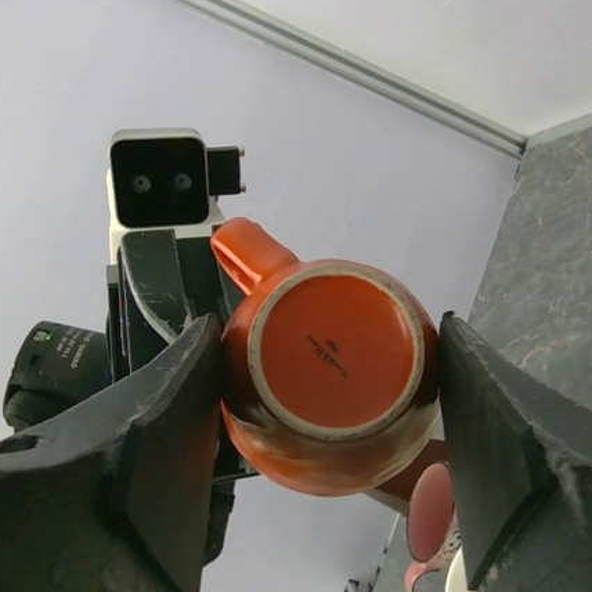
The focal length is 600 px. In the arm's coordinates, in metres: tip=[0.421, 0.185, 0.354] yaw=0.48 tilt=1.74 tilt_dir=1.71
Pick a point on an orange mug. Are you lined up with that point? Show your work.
Orange mug: pixel (329, 336)
Going straight down, the gripper lands: right of the picture
Offset right in the picture ≈ 0.009 m (measured in the arm's xy plane; from this camera angle, the point appears left of the landing spot)
Offset up in the picture ≈ -0.017 m
Picture right, in the arm's axes = (cos(yaw), sin(yaw)) = (cos(0.48), sin(0.48)) = (0.887, 0.462)
Picture up, in the arm's axes = (-sin(yaw), cos(yaw)) = (-0.462, 0.887)
Move = offset right × picture right + offset up × picture up = 0.009 × (0.887, 0.462) + (-0.017) × (-0.462, 0.887) = (0.016, -0.011) m
Goal = tip + move = (0.421, 0.185) + (0.016, -0.011) = (0.437, 0.174) m
Distance to move = √(0.016² + (-0.011)²) = 0.019 m
Lined up (within 0.02 m)? 0.019 < 0.02, so yes
